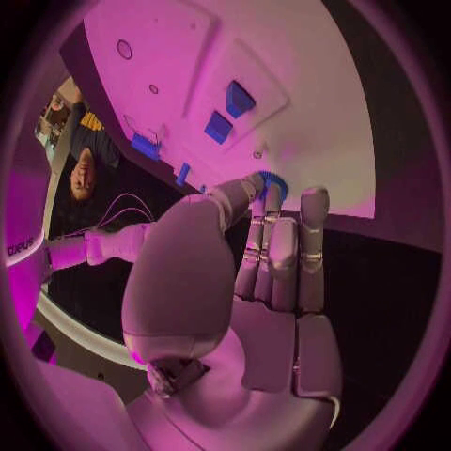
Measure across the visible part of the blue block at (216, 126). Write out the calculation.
Actual size ≈ 2.0 cm
Edge pixels: (210, 121), (228, 135)
Size in the image = √((228 - 210)² + (135 - 121)²) = 23 px
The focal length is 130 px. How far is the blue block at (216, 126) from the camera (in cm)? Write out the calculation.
Depth = focal length · actual size / size in the image = 130 · 2.0 / 23 = 11.3 cm
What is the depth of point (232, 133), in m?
0.12
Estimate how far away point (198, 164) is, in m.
0.23
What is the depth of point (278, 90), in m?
0.06
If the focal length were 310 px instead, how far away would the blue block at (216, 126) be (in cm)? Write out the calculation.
Depth = focal length · actual size / size in the image = 310 · 2.0 / 23 = 27.0 cm
